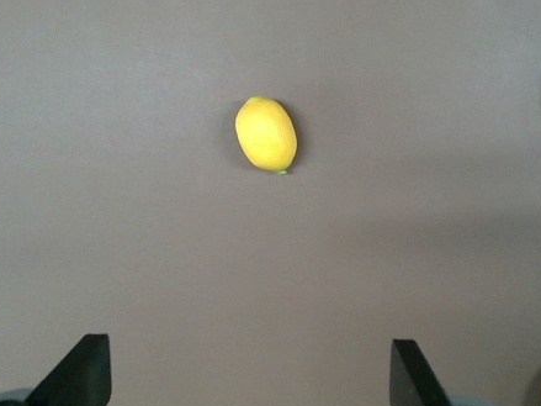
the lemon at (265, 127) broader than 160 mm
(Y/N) N
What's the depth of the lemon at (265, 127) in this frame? I'd say 52.3 cm.
